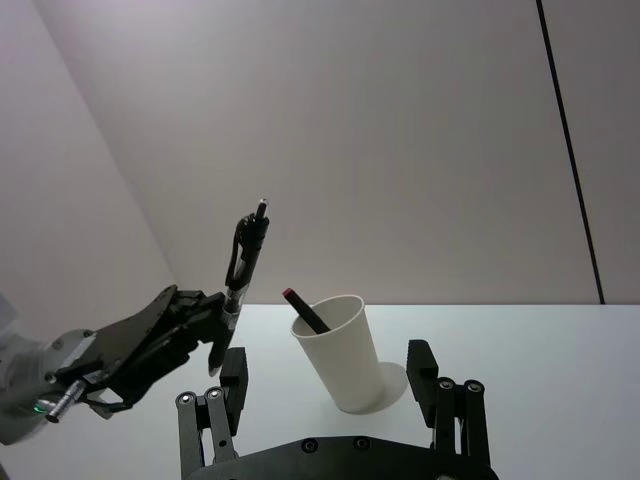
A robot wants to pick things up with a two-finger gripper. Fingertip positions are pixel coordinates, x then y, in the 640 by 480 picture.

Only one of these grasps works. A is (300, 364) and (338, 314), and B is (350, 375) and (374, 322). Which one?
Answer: A

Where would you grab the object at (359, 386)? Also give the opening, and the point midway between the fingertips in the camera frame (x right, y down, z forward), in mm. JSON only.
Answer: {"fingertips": [[302, 353], [326, 307]], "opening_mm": 87, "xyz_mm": [-3, 98, 440]}

